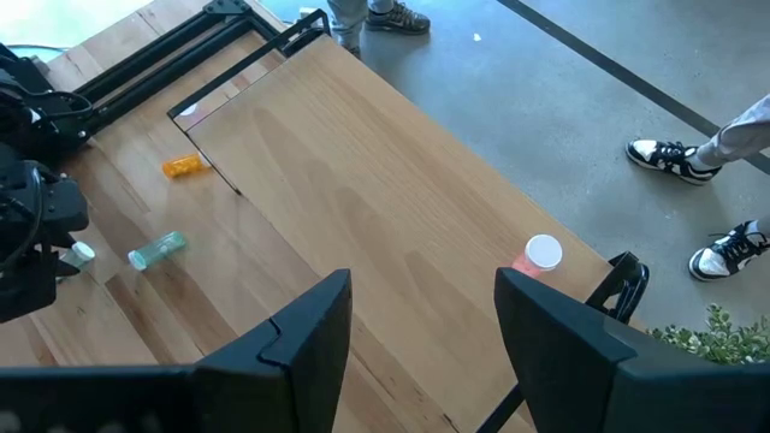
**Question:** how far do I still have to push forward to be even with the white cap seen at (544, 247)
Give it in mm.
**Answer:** about 171 mm

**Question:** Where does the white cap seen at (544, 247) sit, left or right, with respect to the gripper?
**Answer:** right

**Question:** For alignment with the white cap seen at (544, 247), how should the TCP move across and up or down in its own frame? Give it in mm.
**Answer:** right by 103 mm, down by 69 mm

